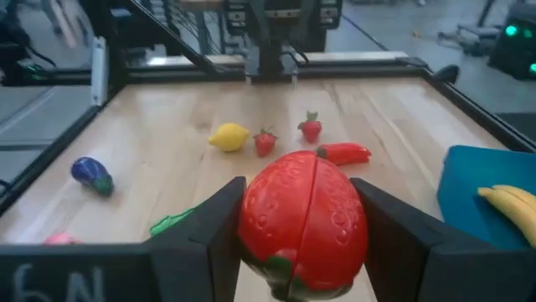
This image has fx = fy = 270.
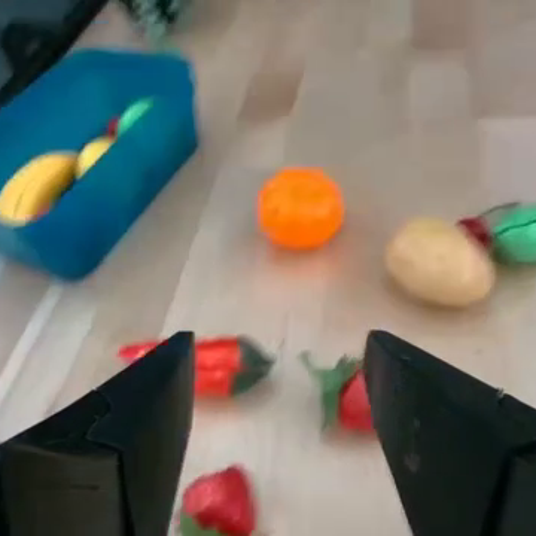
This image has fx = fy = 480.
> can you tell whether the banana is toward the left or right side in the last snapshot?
left
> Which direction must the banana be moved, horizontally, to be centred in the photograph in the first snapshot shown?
left
